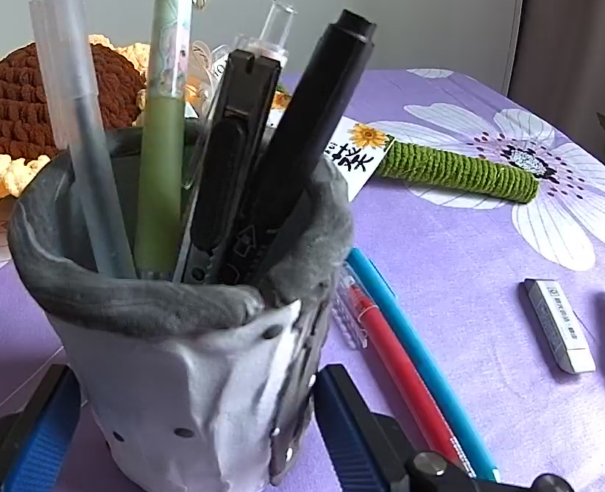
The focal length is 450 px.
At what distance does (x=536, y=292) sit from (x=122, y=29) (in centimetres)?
56.5

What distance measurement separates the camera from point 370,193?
0.916 ft

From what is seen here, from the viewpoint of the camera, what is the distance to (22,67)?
0.220 metres

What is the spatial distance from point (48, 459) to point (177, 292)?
0.056 m

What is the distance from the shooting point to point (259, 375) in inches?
3.20

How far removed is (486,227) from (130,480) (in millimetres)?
236

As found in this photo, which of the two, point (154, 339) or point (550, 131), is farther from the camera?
point (550, 131)

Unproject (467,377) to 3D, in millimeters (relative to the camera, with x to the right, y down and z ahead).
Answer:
(72, 54, 177)

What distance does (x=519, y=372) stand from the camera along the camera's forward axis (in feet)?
0.590

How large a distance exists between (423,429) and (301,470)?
0.154ft

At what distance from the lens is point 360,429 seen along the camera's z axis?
91 mm

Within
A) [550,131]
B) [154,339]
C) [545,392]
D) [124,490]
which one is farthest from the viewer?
[550,131]

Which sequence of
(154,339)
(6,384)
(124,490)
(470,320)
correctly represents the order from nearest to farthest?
(154,339)
(124,490)
(6,384)
(470,320)

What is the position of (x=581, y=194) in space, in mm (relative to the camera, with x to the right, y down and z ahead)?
(230, -41, 314)

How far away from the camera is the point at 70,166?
9.2 cm

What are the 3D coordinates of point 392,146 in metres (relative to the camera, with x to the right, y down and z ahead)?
(0.058, -0.061, 0.274)

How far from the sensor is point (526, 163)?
0.340m

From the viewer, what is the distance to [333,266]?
0.078 meters

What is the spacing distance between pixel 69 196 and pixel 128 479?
0.322 ft

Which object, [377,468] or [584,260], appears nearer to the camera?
[377,468]

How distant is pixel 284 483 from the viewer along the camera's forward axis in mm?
136

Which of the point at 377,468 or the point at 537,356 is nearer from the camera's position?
the point at 377,468

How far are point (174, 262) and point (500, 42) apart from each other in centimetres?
92.3
